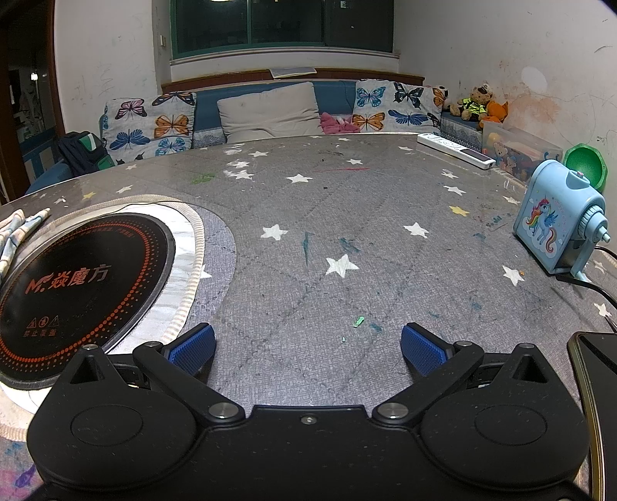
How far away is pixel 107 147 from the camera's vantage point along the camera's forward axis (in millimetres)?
1310

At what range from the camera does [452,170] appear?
38.5 centimetres

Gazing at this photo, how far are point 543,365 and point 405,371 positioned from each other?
83 mm

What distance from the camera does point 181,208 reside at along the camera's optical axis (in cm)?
28.6

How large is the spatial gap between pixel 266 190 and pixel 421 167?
0.231 m

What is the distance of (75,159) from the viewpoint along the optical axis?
100.5cm

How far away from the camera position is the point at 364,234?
0.788ft

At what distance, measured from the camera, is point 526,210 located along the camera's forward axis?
8.68 inches

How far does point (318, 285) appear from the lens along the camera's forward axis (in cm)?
19.1

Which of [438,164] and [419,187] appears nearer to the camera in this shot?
[419,187]

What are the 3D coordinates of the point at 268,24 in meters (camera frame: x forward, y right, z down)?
(1.888, -0.375, -2.054)

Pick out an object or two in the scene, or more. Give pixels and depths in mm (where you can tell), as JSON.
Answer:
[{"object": "round black induction hob", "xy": [77, 285], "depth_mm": 190}, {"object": "blue unicorn pencil sharpener", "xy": [555, 227], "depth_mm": 179}, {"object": "bare cover", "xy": [328, 231], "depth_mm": 245}, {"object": "white remote", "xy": [455, 150], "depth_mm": 434}, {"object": "striped garment", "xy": [17, 231]}, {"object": "dark phone", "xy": [595, 385]}]

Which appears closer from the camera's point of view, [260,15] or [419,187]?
[419,187]

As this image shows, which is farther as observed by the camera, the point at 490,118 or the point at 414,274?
the point at 490,118

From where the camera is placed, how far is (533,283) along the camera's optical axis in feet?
0.608

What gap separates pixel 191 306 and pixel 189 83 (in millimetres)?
2007

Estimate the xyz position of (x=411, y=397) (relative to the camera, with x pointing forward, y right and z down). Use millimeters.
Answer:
(61, 24, 34)

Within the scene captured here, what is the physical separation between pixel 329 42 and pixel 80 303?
110.27 inches
